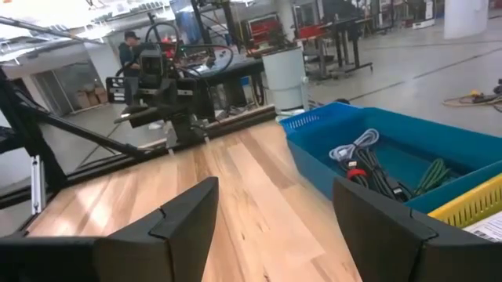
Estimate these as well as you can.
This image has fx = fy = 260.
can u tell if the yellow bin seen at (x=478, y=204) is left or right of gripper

Right

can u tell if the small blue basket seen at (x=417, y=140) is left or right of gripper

Right

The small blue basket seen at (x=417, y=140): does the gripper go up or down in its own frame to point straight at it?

Down

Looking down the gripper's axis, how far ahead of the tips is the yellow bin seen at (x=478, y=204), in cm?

11.4 cm

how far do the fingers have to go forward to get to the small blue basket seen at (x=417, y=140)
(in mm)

281 mm

